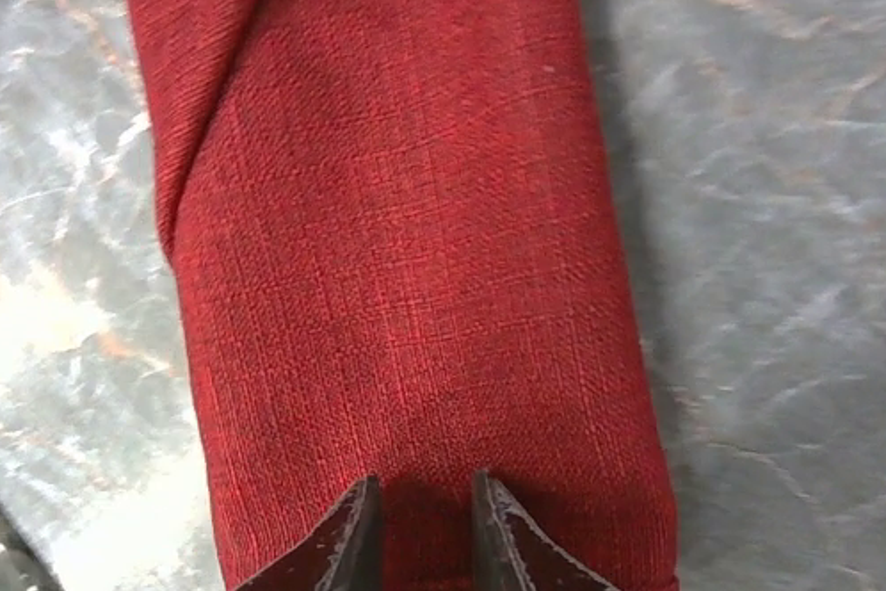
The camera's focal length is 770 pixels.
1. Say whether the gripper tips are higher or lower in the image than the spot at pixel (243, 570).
higher
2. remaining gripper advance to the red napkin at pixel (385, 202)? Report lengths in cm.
3.5 centimetres
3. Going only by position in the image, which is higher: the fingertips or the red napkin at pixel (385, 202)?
the red napkin at pixel (385, 202)
